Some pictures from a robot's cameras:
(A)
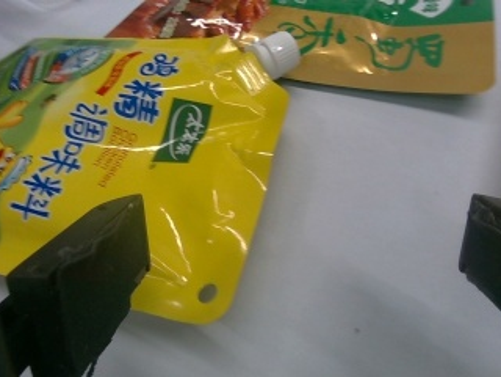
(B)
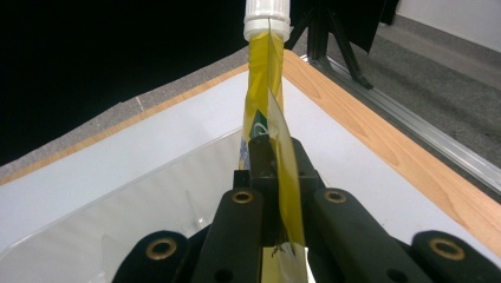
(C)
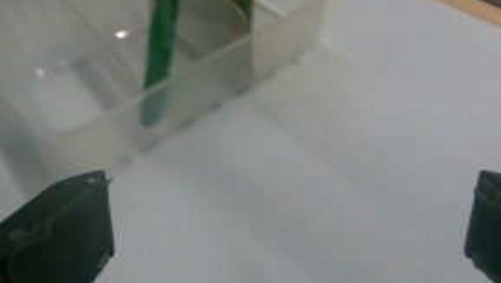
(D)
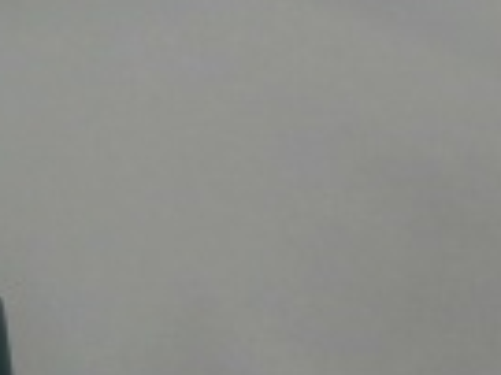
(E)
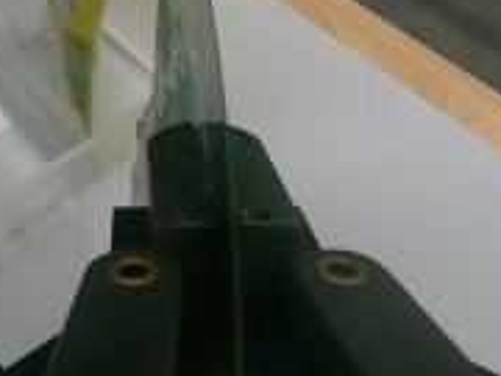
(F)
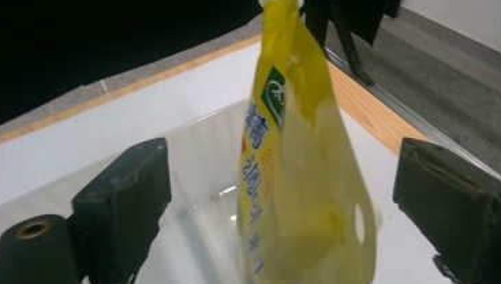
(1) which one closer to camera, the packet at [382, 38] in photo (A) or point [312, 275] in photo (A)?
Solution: Between the packet at [382, 38] in photo (A) and point [312, 275] in photo (A), the one that comes first in depth is point [312, 275] in photo (A).
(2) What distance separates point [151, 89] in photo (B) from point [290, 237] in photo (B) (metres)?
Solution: Point [290, 237] in photo (B) lies at a distance from point [151, 89] in photo (B) of about 1.298 metres.
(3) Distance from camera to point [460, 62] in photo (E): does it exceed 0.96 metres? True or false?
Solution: True.
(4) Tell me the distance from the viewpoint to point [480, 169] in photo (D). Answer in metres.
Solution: The depth at point [480, 169] in photo (D) is 0.197 metres.
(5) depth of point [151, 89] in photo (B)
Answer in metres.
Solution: Point [151, 89] in photo (B) appears at a camera distance of 1.245 metres.
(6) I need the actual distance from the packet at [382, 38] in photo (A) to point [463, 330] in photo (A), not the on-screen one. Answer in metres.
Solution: The distance separating the packet at [382, 38] in photo (A) and point [463, 330] in photo (A) is roughly 0.159 metres.
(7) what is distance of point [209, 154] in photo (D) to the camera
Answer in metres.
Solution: Looking through the camera, point [209, 154] in photo (D) is about 0.211 metres away.
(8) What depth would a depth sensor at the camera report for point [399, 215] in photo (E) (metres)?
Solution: Seen from the camera, point [399, 215] in photo (E) lies at a depth of 0.363 metres.
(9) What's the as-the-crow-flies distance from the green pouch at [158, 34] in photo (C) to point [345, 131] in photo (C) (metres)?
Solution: The distance of the green pouch at [158, 34] in photo (C) from point [345, 131] in photo (C) is about 0.132 metres.
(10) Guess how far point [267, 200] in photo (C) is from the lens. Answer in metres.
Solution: Point [267, 200] in photo (C) sits 0.222 metres from the camera.
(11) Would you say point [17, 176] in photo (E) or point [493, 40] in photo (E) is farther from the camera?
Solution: As for point [17, 176] in photo (E) and point [493, 40] in photo (E), the farther away is point [493, 40] in photo (E).
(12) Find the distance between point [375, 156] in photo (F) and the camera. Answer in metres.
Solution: Measured from the camera, point [375, 156] in photo (F) is 0.296 metres away.
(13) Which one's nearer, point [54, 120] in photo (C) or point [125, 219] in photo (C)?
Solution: Comparing point [54, 120] in photo (C) and point [125, 219] in photo (C), the smaller distance from the camera belongs to point [125, 219] in photo (C).
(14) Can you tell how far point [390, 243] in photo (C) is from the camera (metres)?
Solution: Point [390, 243] in photo (C) sits 0.199 metres from the camera.
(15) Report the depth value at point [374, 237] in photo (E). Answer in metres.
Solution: The distance from the camera to point [374, 237] in photo (E) is 0.354 metres.
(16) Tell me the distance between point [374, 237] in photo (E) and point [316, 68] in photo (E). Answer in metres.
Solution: The segment joining point [374, 237] in photo (E) and point [316, 68] in photo (E) has a length of 0.128 metres.
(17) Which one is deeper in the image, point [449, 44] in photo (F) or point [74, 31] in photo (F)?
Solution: Between point [74, 31] in photo (F) and point [449, 44] in photo (F), the more distant from the lens is point [449, 44] in photo (F).
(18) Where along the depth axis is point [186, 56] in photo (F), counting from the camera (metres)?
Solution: From where the picture was taken, point [186, 56] in photo (F) is about 1.384 metres away.
